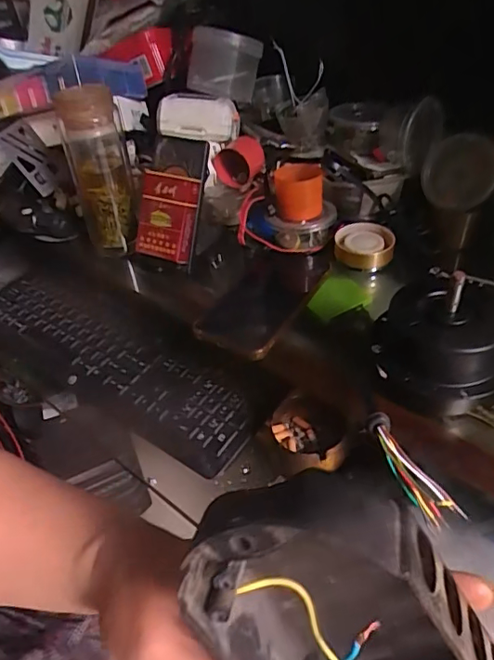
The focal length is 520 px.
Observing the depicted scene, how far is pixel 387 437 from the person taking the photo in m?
0.370

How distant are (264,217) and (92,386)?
0.288m

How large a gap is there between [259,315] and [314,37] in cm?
73.5

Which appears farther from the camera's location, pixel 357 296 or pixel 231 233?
pixel 231 233

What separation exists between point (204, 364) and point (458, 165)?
1.157 feet

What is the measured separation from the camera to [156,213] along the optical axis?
0.555m

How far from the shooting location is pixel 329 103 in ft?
2.029

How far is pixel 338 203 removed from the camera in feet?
2.035

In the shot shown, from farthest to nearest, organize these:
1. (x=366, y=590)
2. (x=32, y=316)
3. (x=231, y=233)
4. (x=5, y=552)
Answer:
(x=32, y=316) > (x=231, y=233) > (x=5, y=552) > (x=366, y=590)

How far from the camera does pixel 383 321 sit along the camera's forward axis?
0.440 metres

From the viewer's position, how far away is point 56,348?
66.9 cm

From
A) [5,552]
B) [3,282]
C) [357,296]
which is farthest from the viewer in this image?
[3,282]

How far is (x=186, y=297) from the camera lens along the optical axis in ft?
1.849

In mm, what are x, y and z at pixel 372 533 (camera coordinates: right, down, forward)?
(32, 52, 132)

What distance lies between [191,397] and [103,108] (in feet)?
1.035

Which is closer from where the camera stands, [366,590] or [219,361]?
[366,590]

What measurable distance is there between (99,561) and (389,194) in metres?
0.515

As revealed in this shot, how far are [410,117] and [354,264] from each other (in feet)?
0.552

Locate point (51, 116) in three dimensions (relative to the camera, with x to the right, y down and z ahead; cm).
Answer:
(-22.9, -25.0, 60.7)

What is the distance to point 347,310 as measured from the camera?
0.558 metres

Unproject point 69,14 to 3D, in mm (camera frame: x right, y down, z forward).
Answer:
(-247, -439, 721)

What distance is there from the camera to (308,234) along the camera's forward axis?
0.583 m

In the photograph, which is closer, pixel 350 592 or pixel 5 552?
pixel 350 592
